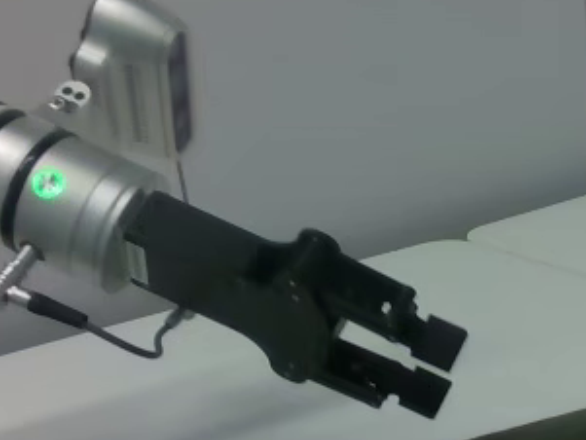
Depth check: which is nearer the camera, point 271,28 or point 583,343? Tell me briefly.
Should be point 583,343.

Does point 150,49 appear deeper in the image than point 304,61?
nope

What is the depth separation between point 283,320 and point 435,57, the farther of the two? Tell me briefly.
Approximately 493 millimeters.

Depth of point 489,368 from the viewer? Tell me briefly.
684 millimeters, roughly.

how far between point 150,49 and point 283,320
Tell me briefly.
169 millimeters or so.

